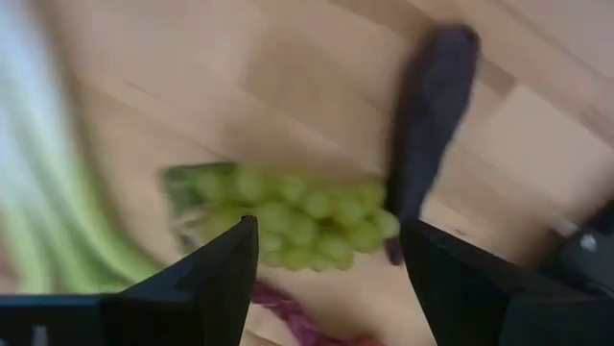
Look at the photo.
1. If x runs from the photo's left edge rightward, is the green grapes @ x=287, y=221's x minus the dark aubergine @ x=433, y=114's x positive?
no
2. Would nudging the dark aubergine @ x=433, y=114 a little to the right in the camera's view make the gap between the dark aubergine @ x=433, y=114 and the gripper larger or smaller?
larger
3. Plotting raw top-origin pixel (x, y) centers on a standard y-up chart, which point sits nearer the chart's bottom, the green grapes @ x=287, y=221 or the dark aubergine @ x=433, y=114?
the dark aubergine
